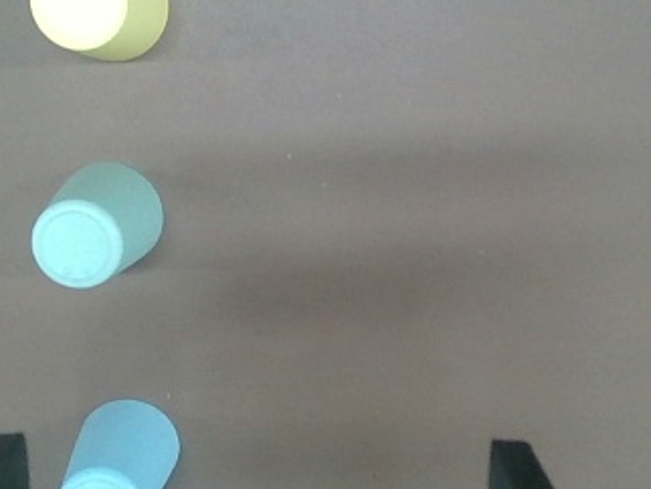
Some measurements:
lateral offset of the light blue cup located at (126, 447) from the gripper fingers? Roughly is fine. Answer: It comes to 12 centimetres to the left.
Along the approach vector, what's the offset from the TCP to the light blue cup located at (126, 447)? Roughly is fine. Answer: Roughly 36 centimetres.
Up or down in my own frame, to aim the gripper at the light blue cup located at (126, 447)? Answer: Shift down.
